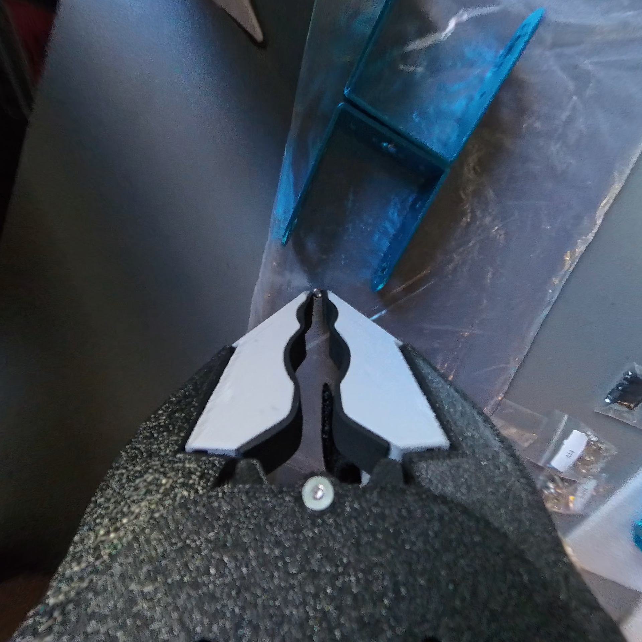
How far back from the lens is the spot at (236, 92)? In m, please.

0.131 meters

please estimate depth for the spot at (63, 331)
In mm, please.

168 millimeters

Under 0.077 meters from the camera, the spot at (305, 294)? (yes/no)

No

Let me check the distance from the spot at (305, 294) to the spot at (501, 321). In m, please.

0.127 meters

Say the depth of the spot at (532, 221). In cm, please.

15.0 centimeters

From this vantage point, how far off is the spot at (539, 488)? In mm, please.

206 millimeters

